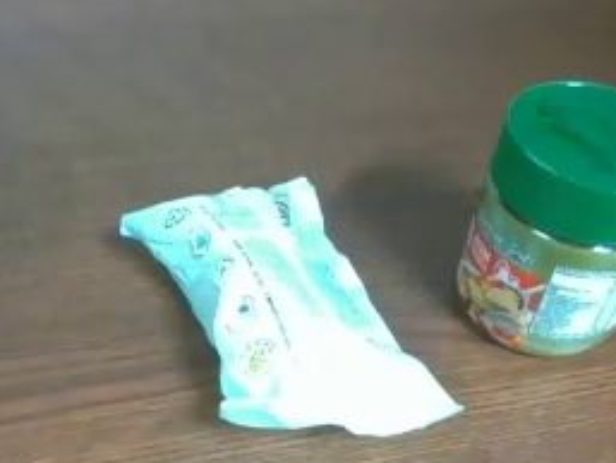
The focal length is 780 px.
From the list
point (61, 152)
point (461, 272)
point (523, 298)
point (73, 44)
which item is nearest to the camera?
point (523, 298)

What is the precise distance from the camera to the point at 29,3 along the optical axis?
46.6cm

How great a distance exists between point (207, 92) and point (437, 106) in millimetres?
123

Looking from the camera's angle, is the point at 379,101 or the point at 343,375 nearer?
the point at 343,375

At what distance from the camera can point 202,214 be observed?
0.939 feet

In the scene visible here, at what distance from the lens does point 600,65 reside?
0.473 metres

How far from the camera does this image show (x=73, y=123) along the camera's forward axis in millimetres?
383

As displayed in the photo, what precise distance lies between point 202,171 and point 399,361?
14.5 centimetres

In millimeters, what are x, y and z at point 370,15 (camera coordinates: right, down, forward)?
(40, -135, 495)

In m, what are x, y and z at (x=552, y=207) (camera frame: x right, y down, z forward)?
(0.080, -0.008, 0.250)

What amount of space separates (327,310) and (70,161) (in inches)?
6.27

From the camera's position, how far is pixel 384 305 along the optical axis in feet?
1.012

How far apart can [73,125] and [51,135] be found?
0.012 metres

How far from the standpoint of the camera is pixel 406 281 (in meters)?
0.320

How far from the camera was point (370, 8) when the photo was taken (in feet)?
1.641

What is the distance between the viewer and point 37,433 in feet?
0.834

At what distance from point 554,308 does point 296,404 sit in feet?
0.328

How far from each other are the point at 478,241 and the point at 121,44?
251 millimetres

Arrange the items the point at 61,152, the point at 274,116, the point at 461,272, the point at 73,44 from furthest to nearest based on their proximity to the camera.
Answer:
the point at 73,44 → the point at 274,116 → the point at 61,152 → the point at 461,272

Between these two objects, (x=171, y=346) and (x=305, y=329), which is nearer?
(x=305, y=329)

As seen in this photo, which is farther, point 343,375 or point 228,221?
point 228,221

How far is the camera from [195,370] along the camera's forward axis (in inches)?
10.95

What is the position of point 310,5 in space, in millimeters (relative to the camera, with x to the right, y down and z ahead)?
(2, -141, 496)
